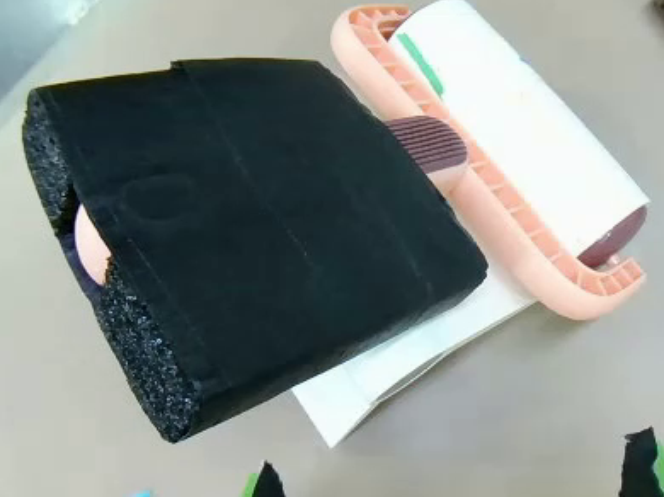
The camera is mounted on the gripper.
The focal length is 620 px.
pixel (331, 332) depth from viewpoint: 0.118 meters
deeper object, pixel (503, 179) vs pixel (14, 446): pixel (14, 446)
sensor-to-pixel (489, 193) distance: 0.181 meters
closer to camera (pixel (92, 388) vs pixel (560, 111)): pixel (560, 111)
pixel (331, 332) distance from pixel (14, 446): 0.260 meters
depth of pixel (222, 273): 0.115 meters
